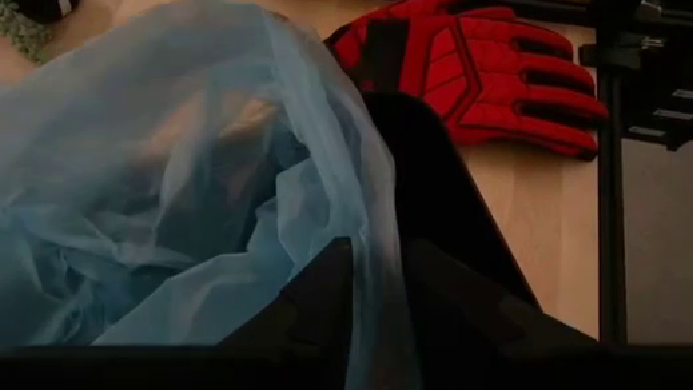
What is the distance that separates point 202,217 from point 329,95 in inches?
2.69

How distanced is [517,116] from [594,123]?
3.61 inches

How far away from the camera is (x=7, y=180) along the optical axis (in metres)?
0.144

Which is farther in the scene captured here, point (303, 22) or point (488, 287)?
point (303, 22)

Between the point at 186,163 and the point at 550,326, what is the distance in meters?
0.118

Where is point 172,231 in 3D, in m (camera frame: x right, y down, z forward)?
(-0.061, 0.013, 0.151)

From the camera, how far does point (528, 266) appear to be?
365 millimetres

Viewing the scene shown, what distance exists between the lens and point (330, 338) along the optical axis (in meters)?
0.063

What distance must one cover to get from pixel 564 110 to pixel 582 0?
16.2cm

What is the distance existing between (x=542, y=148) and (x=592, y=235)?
0.090 metres

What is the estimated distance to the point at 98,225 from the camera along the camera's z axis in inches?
5.97

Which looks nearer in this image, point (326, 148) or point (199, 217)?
point (326, 148)

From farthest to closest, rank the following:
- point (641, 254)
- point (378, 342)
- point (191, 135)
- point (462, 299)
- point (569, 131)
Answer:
point (641, 254) → point (569, 131) → point (191, 135) → point (378, 342) → point (462, 299)

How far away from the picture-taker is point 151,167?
0.147 meters

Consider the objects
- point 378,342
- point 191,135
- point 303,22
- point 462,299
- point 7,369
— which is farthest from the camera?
point 303,22

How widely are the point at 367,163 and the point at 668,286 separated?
1.389 metres

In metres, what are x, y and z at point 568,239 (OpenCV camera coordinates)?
(0.192, 0.039, 0.375)

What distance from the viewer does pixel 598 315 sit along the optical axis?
34.7 centimetres

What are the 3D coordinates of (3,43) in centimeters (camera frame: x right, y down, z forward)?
(-40.1, -17.7, 49.2)

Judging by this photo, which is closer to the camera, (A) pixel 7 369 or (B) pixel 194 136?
(A) pixel 7 369

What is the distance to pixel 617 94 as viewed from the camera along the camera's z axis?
434mm

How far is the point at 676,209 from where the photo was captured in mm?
1253

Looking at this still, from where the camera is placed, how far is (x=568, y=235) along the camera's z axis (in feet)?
1.236
